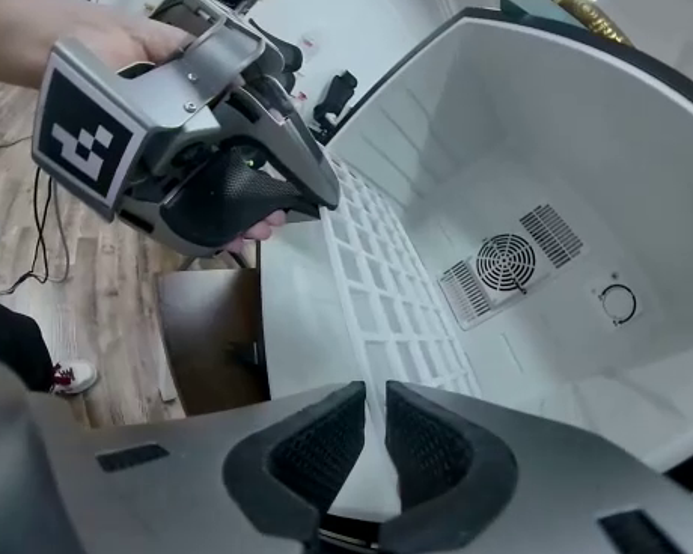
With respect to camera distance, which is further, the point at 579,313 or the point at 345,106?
the point at 345,106

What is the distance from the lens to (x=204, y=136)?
83 millimetres

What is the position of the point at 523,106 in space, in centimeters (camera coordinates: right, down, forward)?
(20.0, -20.2, 17.6)

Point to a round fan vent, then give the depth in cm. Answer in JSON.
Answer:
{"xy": [505, 259], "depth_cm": 25.6}

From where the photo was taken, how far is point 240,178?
14.1 centimetres

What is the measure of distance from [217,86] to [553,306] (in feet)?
1.17

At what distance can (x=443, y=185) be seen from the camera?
34.3 centimetres

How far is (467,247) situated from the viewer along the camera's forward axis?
0.31 metres

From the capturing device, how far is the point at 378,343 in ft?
0.41

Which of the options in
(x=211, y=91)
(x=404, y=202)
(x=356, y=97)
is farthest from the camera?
(x=356, y=97)

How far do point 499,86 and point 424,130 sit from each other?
0.11 m

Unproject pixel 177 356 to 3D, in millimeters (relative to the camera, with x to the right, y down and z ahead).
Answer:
(-205, 94, 240)

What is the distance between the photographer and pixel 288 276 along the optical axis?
0.35m

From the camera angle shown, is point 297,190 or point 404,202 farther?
point 404,202

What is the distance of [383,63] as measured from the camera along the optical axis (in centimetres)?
260.8

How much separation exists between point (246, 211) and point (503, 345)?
1.028 feet

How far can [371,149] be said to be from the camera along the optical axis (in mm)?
276

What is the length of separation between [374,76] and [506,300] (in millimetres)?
3983
